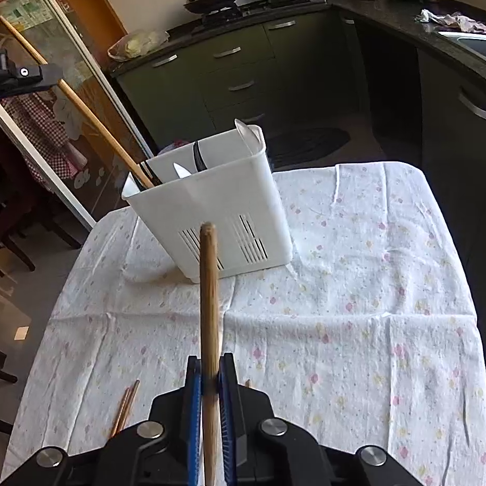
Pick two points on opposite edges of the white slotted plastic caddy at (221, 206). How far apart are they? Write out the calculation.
True size ≈ 13.8 cm
Edge pixels: (147, 227), (278, 191)
Size in pixels = sqrt((278 - 147)^2 + (227 - 191)^2) = 136 px
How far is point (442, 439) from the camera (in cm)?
20.3
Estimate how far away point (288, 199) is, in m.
0.443
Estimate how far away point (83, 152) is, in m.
1.321
